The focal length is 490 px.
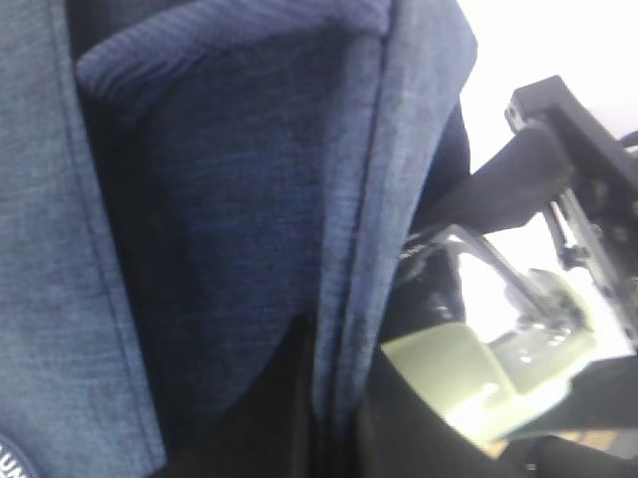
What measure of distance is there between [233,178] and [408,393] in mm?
64

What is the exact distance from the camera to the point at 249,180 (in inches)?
4.62

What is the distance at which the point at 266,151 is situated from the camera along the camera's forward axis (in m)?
0.116

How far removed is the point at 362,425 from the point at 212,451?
0.86 inches

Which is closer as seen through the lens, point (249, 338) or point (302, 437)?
point (302, 437)

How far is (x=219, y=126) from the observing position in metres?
0.117

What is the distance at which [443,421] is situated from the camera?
0.075 m

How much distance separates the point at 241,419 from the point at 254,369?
0.157ft

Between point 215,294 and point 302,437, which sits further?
point 215,294

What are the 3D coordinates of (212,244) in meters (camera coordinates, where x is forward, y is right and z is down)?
(0.121, -0.026, 0.005)

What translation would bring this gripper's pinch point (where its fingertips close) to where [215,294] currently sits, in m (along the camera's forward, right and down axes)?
(0.003, -0.029, -0.017)

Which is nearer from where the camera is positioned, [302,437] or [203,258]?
[302,437]

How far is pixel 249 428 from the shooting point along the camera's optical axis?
73 millimetres

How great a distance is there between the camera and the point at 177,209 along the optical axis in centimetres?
12.1

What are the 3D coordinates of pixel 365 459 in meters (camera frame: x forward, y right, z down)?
(0.065, 0.006, 0.031)

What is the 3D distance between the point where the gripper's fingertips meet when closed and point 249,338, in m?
0.021

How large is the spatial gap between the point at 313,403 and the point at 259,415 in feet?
0.051

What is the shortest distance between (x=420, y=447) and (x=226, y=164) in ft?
0.250

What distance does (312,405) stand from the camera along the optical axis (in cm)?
8.9

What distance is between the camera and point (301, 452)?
67 millimetres

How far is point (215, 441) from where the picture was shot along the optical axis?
6.9 cm

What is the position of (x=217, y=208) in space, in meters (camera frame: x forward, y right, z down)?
(0.119, -0.025, -0.003)
